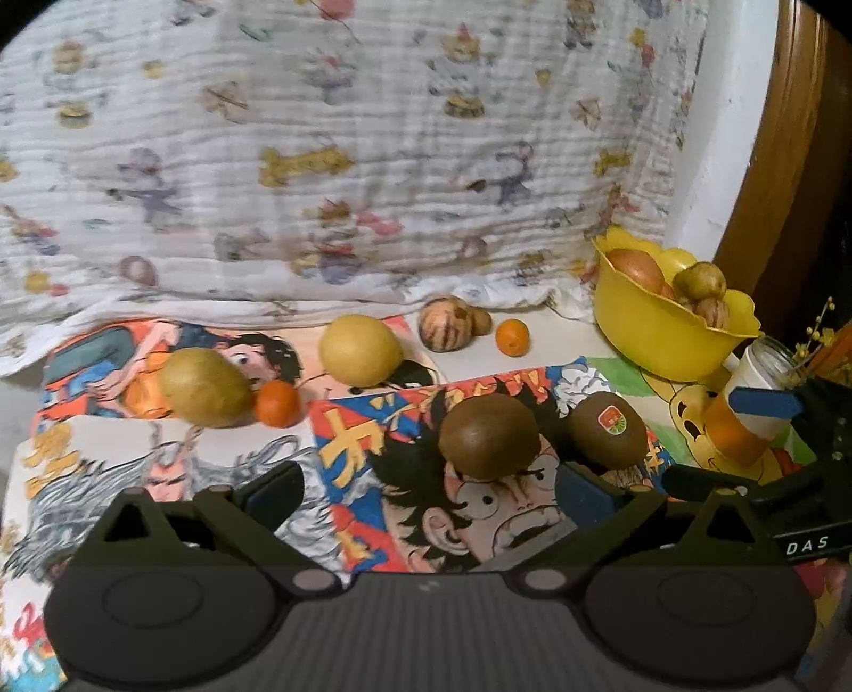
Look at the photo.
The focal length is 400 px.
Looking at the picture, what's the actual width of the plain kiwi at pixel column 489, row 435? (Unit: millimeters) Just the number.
65

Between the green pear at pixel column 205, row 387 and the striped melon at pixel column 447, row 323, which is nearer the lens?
green pear

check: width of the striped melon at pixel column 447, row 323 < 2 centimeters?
Nope

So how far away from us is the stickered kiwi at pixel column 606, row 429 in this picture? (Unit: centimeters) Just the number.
26.0

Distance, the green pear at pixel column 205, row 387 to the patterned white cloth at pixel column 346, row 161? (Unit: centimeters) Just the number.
19.4

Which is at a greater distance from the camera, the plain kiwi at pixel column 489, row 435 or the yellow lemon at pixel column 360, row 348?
yellow lemon

